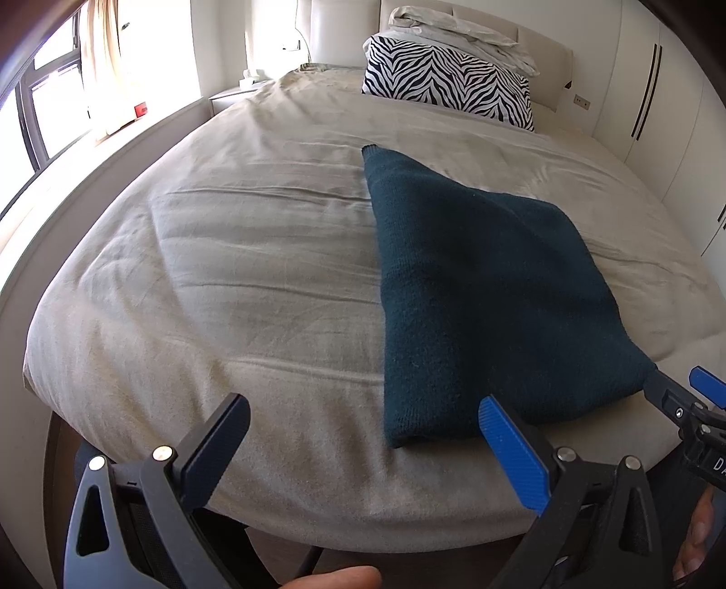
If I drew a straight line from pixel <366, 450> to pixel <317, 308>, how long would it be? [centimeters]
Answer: They're about 9.5 centimeters apart.
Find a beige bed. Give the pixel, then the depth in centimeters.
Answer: <236, 281>, 18.9 centimeters
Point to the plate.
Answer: I can't tell, because I don't see any plate.
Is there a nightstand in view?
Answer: yes
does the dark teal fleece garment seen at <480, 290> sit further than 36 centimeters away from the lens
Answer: no
